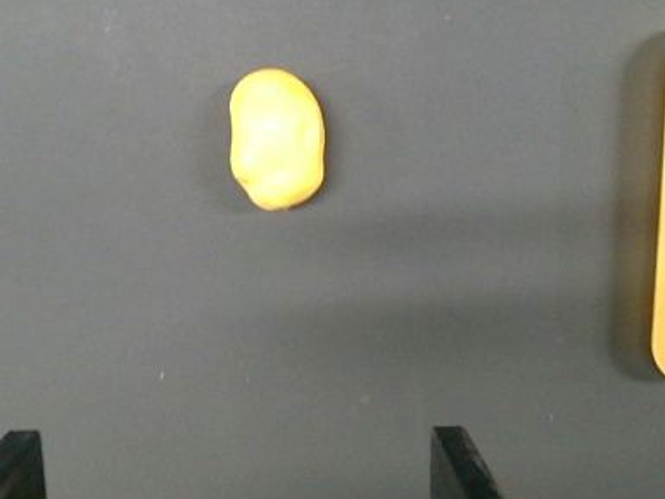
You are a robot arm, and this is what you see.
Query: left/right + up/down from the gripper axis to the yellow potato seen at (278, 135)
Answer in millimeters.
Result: right: 8, up: 92
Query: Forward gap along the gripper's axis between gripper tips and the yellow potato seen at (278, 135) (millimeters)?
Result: 276
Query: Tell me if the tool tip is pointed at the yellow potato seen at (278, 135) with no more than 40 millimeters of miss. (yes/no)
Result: no
